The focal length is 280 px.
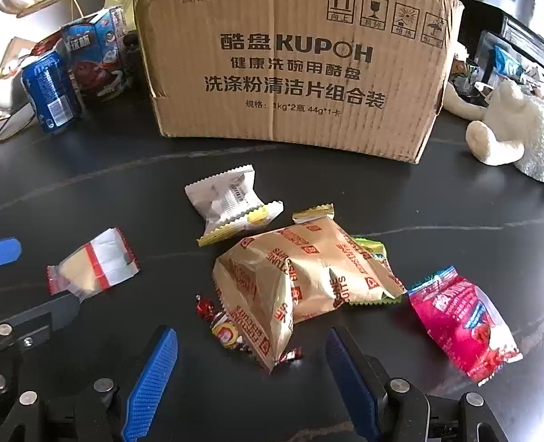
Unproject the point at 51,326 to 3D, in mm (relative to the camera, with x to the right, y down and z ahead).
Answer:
(-98, 44, 89)

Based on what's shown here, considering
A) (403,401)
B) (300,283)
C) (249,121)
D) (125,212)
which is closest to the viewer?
(403,401)

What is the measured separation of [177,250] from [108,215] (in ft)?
0.23

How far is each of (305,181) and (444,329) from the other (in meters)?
0.14

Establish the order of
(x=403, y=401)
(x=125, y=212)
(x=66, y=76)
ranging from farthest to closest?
(x=66, y=76) > (x=125, y=212) > (x=403, y=401)

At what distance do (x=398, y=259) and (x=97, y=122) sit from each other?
34.9cm

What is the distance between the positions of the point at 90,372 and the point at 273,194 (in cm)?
16.4

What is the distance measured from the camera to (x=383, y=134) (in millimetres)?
205

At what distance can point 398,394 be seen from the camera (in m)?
0.07

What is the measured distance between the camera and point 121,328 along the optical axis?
130 mm

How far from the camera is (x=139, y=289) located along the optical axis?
0.15 m

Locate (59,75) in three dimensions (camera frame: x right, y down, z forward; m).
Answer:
(-0.260, -0.197, 0.242)

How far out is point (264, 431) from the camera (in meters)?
0.10

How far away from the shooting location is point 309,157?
226 mm

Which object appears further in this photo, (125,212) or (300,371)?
(125,212)

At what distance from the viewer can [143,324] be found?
0.13m

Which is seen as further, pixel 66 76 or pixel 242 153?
pixel 66 76

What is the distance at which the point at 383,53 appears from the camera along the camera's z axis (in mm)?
155

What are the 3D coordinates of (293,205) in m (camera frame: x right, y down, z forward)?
(0.014, -0.011, 0.191)

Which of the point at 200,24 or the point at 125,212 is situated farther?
the point at 125,212

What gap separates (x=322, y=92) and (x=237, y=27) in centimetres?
7.6

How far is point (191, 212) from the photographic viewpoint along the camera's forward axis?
18.5cm

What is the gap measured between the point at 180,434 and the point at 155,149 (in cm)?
22.6
